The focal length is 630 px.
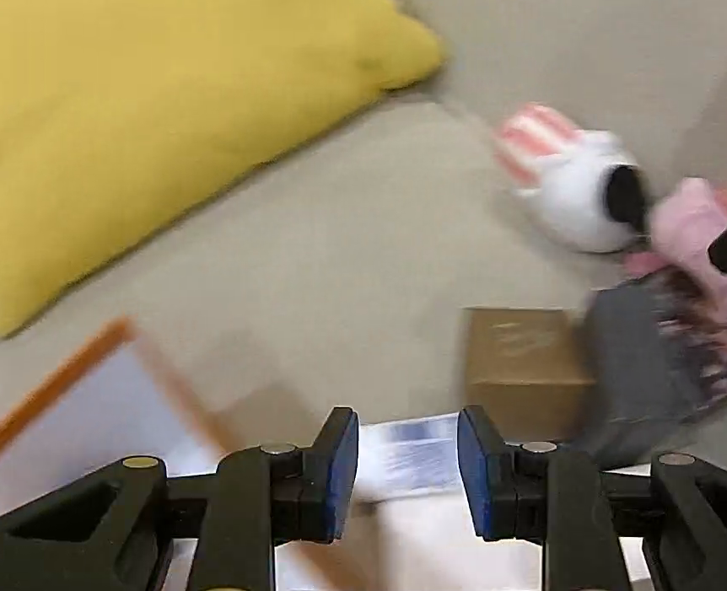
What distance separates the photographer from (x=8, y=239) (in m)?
0.378

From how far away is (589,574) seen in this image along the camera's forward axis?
0.209 feet

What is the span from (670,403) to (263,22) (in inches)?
15.58

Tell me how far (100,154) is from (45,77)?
7.4 cm

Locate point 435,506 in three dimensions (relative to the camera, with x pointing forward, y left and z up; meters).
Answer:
(0.276, -0.032, -0.099)

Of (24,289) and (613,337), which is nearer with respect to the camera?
(613,337)

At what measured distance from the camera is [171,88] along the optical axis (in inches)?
16.57

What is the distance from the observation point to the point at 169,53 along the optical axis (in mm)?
420

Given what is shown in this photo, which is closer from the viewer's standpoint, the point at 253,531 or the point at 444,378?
the point at 253,531

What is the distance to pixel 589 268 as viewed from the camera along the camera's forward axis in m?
0.364

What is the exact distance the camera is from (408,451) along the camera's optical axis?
0.971 ft

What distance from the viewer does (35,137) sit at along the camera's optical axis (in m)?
0.379

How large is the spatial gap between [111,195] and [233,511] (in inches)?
15.07

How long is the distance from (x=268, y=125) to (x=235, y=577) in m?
0.414

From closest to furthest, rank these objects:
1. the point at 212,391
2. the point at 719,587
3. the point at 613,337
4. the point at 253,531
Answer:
the point at 719,587 < the point at 253,531 < the point at 613,337 < the point at 212,391

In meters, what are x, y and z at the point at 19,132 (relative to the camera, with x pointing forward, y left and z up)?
(0.374, 0.244, 0.110)

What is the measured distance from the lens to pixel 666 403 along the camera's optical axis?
0.232 m

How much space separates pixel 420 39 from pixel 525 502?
0.439 metres

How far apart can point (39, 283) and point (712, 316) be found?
0.434 metres

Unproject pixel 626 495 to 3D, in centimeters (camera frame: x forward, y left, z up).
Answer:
(8.6, -4.0, -3.2)

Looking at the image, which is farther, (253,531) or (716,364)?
(716,364)

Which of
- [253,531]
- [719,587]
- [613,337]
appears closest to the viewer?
[719,587]

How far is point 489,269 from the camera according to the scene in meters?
0.372
